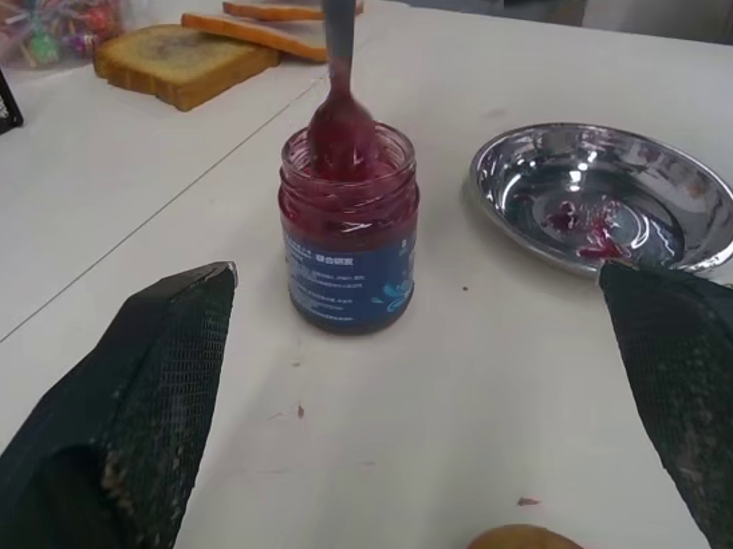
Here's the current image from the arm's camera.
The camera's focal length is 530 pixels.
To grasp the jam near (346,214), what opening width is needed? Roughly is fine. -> Approximately 2 inches.
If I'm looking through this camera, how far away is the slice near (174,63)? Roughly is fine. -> Approximately 17 inches.
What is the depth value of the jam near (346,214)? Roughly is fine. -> Approximately 8 inches.
